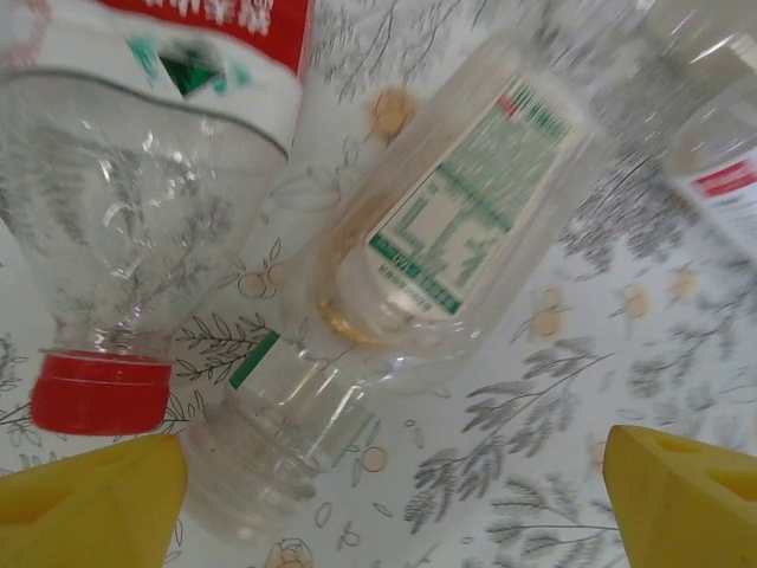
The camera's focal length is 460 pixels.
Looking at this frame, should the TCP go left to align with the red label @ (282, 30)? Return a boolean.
True
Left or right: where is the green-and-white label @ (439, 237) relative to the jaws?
Confirmed: right.
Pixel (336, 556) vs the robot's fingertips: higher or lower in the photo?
In the photo, pixel (336, 556) appears lower than the robot's fingertips.
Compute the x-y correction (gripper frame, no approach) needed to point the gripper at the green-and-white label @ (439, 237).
Move 0.5 in right and 1.2 in up.
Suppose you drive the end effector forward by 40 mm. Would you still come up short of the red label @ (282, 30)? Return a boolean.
True
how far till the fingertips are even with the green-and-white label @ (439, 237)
1.8 in along the approach axis.
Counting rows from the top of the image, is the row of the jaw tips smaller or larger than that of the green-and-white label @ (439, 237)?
The row number is larger for the jaw tips.
